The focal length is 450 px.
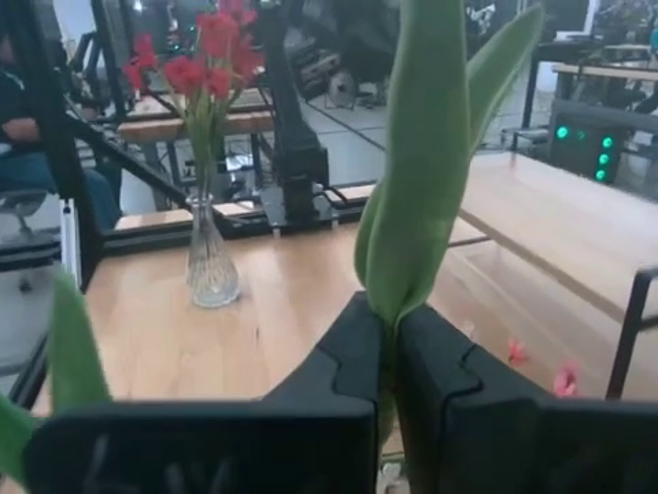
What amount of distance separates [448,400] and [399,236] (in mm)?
40

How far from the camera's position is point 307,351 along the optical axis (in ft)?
1.669

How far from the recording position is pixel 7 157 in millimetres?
2136

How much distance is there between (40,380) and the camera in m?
0.484

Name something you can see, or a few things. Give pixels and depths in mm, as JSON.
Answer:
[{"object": "green stem", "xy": [428, 165], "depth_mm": 90}]

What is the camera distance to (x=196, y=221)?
0.571m

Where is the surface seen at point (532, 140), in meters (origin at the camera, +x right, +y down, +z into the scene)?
(1.727, -0.901, 3.718)

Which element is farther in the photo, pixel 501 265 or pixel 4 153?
pixel 4 153

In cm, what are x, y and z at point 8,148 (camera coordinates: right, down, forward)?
(-153.5, -47.0, 213.8)

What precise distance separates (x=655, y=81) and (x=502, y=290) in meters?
3.307

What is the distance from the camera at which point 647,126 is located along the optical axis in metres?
3.050

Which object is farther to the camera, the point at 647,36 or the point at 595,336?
the point at 647,36

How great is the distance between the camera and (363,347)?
0.077 meters

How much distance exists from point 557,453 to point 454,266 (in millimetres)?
659

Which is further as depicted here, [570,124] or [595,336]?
[570,124]

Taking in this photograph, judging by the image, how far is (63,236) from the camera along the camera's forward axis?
0.671m

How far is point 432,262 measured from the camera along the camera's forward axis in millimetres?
95

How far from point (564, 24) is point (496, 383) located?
4619 millimetres
